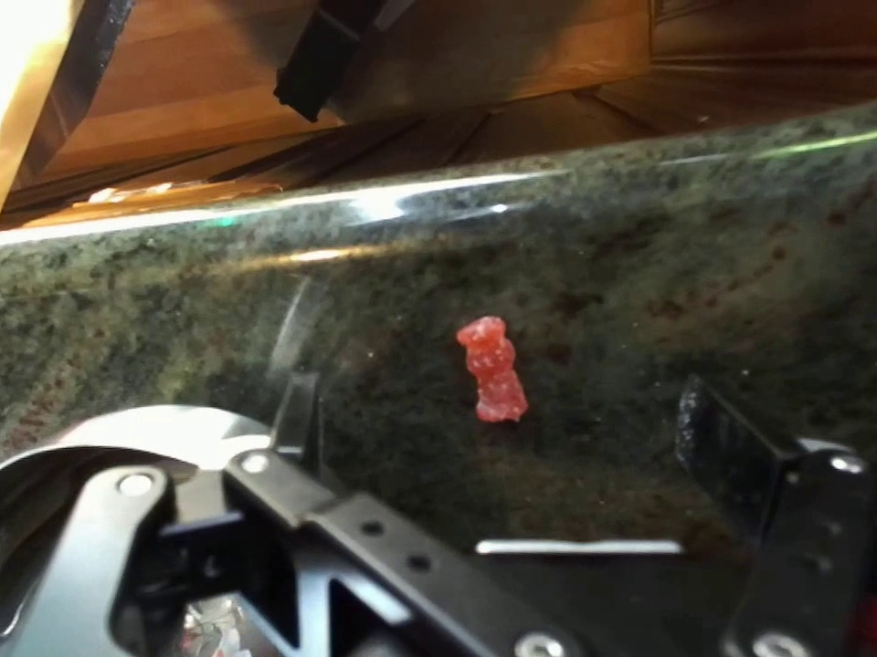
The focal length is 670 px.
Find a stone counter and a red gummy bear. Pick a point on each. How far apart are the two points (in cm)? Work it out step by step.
Stone counter: pixel (11, 364), depth ≈ 22.4 cm
Red gummy bear: pixel (493, 370), depth ≈ 17.9 cm
Gap in the image plane ≈ 15.3 cm
Depth gap = 22.4 − 17.9 = 4.5 cm
Total distance = √(gap in the image plane² + depth gap²) = √(15.3² + 4.5²) = 15.9 cm
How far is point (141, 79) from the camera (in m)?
1.09
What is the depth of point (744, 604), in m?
0.07
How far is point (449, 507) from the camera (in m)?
0.21
